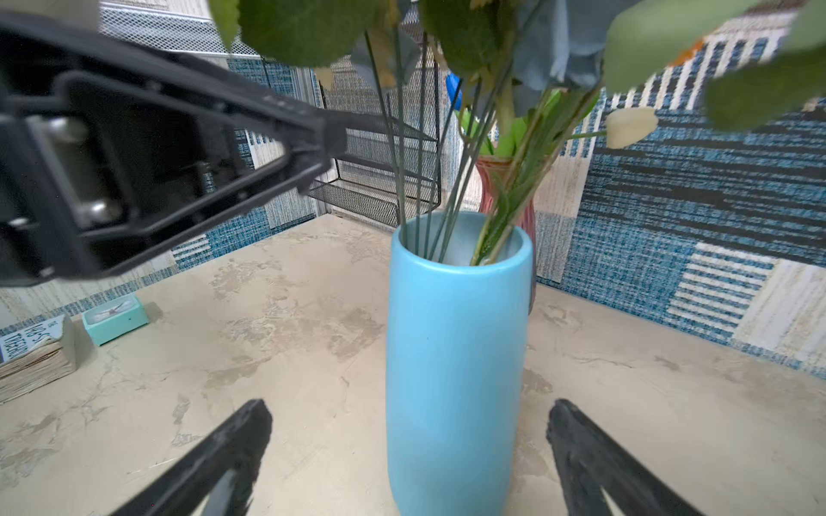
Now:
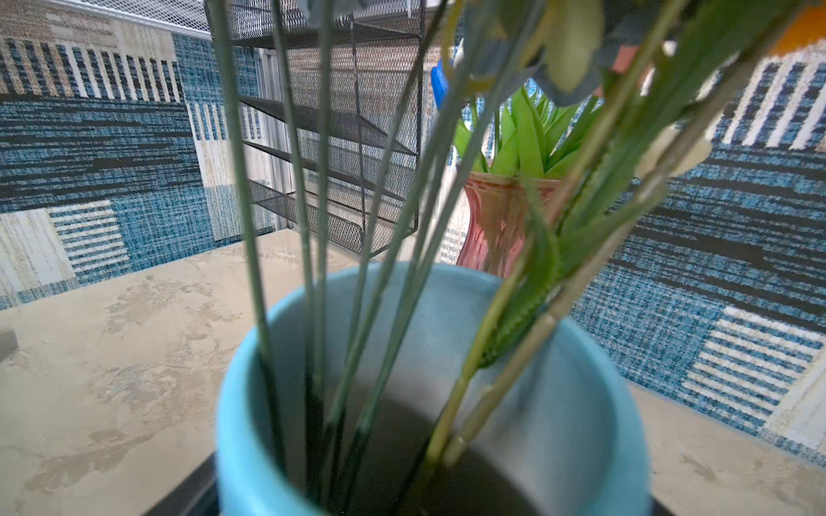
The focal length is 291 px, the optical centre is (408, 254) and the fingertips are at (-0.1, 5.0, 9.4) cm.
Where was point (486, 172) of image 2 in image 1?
[492, 154]
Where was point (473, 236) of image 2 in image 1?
[485, 203]
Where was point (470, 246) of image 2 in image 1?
[484, 210]
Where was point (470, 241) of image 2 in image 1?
[484, 206]
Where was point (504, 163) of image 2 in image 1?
[504, 146]
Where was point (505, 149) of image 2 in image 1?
[504, 135]
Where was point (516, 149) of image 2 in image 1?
[513, 135]
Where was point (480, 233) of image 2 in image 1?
[491, 200]
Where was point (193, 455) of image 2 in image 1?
[301, 367]
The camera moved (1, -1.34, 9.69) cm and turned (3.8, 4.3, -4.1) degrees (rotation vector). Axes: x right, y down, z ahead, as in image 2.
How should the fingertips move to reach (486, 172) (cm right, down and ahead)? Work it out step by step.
Same point in image 1: (492, 154)
Lens distortion: small
Without the rotation = (492, 154) rotated by (-3.8, -4.3, 4.1) degrees = (473, 182)
Shift in x = 473 - 486 = -13 px
Pixels from centre = 473 - 408 = 65 px
Depth = (focal length * move right - pixels from centre * move ahead) / shift = (291 * 1 - 65 * 9.69) / (-13) = (291 - 629.85) / (-13) = -338.85 / (-13) = 26.1 cm
Right of the camera ≈ 7.0 cm
Down from the camera ≈ -6.9 cm
Offset = (right, down, depth) - fingertips = (7.0, -6.9, 26.1) - (-0.1, 5.0, 9.4) = (7.1, -11.9, 16.7) cm
Between the fingers? no
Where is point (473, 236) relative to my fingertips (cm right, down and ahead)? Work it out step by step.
Same point in image 1: (485, 203)
Lens distortion: small
Without the rotation = (485, 203) rotated by (-3.8, -4.3, 4.1) degrees = (464, 228)
Shift in x = 464 - 473 = -9 px, too small to triangulate
Depth ≈ 27.5 cm
Right of the camera = (x - centre x) * depth / focal length = (473 - 408) * 27.5 / 291 = 6.1 cm
Down from the camera = (y - centre y) * depth / focal length = (236 - 254) * 27.5 / 291 = -1.7 cm
Offset = (right, down, depth) - fingertips = (6.1, -1.7, 27.5) - (-0.1, 5.0, 9.4) = (6.2, -6.7, 18.1) cm
Between the fingers? no
